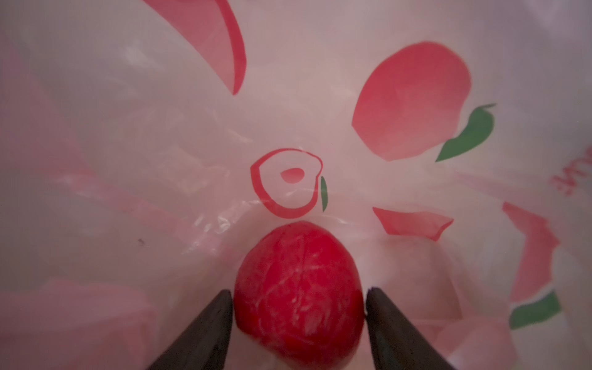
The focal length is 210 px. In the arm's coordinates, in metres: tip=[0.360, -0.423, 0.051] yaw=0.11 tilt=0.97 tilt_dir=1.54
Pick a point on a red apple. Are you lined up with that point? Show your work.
Red apple: pixel (297, 281)
Where the gripper would land, going straight down: (297, 300)
Offset right in the image: about -0.003 m
Offset up in the image: about 0.006 m
Image right, in the arm's axes = (cos(yaw), sin(yaw)) = (cos(0.11), sin(0.11)) = (0.994, 0.110)
Image up, in the arm's axes = (-sin(yaw), cos(yaw)) = (-0.110, 0.994)
Move = offset right * image right + offset up * image up = -0.003 * (0.994, 0.110) + 0.006 * (-0.110, 0.994) = (-0.004, 0.006) m
Goal = tip + move = (0.360, -0.423) + (-0.004, 0.006) = (0.356, -0.417) m
Length of the move = sqrt((-0.004)^2 + 0.006^2) = 0.007 m
Lined up (within 0.02 m)? 0.007 < 0.02, so yes
